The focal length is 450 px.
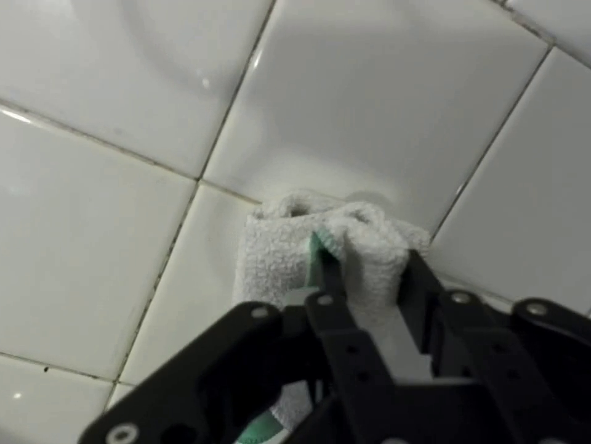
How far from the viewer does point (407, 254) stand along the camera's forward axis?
0.535ft

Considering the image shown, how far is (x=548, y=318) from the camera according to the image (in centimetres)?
11.7

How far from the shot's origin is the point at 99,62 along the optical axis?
16.5 centimetres

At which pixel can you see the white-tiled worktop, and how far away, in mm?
(40, 228), 185 mm

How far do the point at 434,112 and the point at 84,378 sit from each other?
0.202 metres

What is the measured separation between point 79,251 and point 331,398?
0.474 feet

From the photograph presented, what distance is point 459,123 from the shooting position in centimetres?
19.5

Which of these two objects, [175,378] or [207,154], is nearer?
[175,378]

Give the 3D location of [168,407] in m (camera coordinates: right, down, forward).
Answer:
(-0.024, 0.036, 0.087)

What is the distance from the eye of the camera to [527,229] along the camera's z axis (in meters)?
0.222

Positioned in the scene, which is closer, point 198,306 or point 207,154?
point 207,154

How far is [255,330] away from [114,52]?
11.7 centimetres

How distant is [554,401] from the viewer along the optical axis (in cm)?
8.0

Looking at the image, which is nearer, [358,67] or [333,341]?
[333,341]

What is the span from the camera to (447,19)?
0.583 ft

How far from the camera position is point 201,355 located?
0.102 metres

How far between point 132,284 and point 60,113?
77mm

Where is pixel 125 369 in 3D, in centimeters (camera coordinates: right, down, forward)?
(-8.2, 7.1, 21.7)
